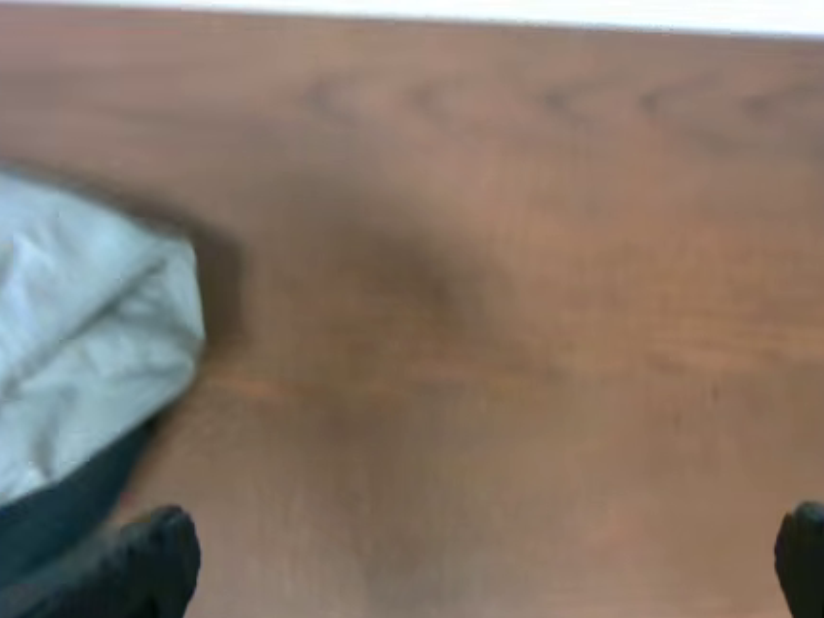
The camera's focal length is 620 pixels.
> Along the gripper's pointing direction, how far is the fingertip plane from the cloth at <39, 309>? (in cm)
16.7cm
> Would you need to slide right to line up with the cloth at <39, 309>? True or false?
false
